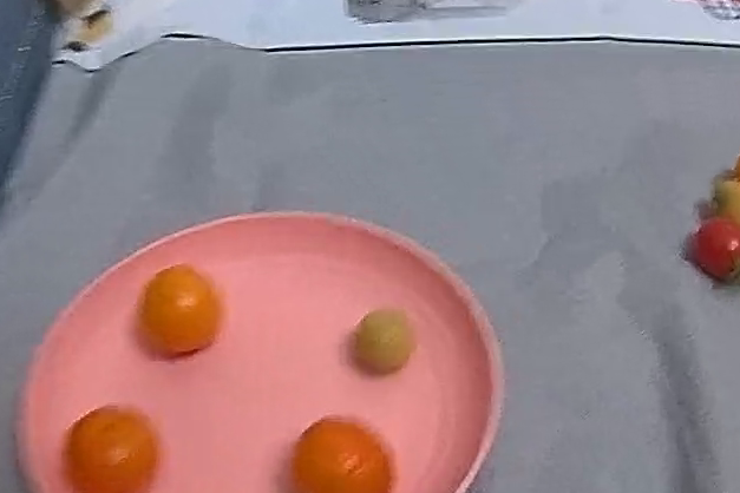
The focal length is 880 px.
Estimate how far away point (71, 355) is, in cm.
40.0
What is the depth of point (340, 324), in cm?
40.0
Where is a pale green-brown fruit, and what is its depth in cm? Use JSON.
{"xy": [382, 341], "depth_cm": 37.5}
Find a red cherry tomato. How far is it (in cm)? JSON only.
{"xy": [725, 245], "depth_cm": 38.0}
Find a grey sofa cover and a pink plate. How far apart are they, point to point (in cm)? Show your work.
Grey sofa cover: pixel (293, 156), depth: about 49.0 cm
Pink plate: pixel (459, 416), depth: about 35.5 cm
Gap across the image: about 15.5 cm
Depth gap = 49.0 - 35.5 = 13.5 cm
Straight-line distance = sqrt(gap across the image^2 + depth gap^2) = sqrt(15.5^2 + 13.5^2) = 20.6 cm
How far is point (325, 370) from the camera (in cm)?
38.8
